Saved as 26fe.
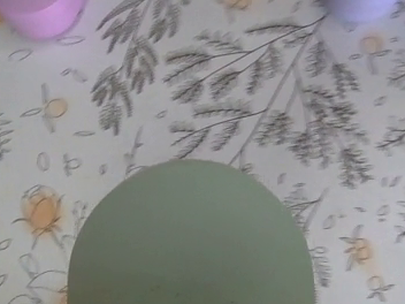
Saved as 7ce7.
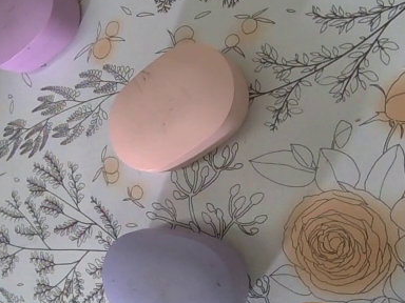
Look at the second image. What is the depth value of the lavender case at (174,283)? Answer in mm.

151 mm.

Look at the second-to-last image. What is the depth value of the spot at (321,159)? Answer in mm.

198 mm.

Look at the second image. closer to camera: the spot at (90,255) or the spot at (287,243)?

The spot at (287,243).

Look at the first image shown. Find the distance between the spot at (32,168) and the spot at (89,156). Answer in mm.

26 mm.

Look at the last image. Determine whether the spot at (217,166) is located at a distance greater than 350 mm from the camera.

No.

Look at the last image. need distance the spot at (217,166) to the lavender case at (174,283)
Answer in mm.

53 mm.

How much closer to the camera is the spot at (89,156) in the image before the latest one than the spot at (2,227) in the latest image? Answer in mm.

32 mm.

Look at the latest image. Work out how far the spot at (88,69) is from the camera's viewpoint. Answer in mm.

212 mm.

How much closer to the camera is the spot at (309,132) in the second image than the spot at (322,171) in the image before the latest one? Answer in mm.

33 mm.

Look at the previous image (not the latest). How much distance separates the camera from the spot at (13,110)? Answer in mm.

207 mm.

